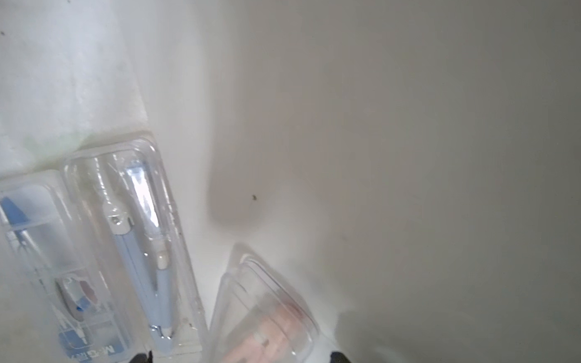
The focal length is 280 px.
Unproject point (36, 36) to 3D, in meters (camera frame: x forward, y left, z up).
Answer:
(0.089, 0.092, 0.050)

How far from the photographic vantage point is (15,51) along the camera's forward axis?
0.293 ft

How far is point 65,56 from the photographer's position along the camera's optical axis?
9.4 cm

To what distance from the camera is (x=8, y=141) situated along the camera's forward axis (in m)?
0.098

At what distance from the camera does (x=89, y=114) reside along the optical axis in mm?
103

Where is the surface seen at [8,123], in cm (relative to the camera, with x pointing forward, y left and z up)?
(9.6, 11.4, 2.3)

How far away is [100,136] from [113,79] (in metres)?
0.023

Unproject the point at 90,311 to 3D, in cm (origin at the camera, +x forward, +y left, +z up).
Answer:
(13.2, 10.8, -6.6)

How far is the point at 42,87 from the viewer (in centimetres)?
9.5

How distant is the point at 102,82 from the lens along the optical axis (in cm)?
10.0

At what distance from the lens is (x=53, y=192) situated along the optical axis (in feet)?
0.353

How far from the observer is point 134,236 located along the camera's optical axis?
0.123 meters

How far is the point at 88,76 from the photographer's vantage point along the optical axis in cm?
9.8
